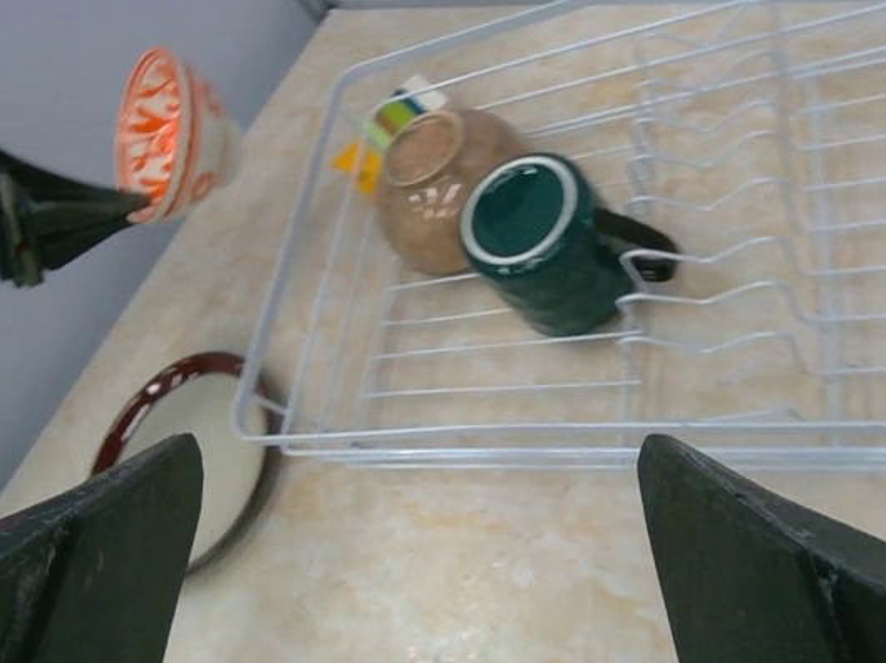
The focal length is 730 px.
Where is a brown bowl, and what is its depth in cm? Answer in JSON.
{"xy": [453, 144], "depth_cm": 49.4}
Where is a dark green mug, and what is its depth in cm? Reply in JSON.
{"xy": [546, 243], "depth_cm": 38.9}
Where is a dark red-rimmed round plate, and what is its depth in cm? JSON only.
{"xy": [181, 404], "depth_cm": 63.6}
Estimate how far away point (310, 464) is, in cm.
54.6
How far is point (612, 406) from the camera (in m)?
0.45
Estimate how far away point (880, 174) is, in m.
0.44
